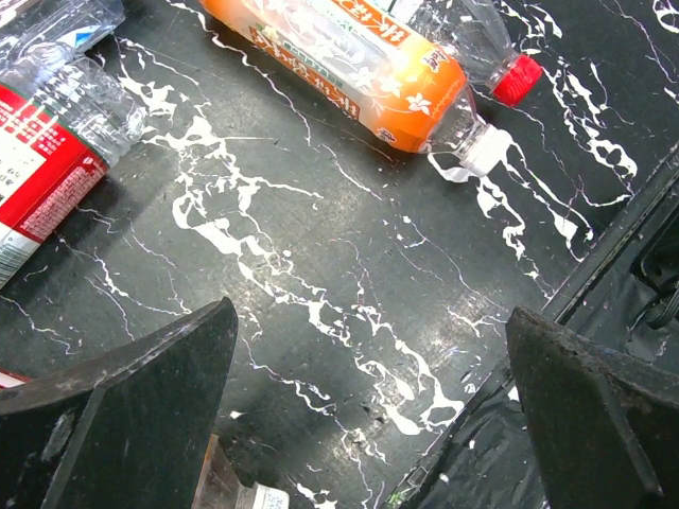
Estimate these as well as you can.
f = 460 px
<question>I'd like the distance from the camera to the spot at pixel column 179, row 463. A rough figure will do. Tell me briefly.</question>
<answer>The depth is 112 mm.</answer>
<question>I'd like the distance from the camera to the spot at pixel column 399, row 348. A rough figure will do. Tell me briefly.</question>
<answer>The depth is 283 mm.</answer>
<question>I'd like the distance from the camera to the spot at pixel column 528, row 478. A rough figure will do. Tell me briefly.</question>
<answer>The depth is 275 mm.</answer>
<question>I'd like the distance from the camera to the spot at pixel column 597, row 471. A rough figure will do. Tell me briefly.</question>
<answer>The depth is 82 mm.</answer>
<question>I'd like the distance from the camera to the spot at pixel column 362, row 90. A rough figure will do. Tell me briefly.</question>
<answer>The depth is 267 mm.</answer>
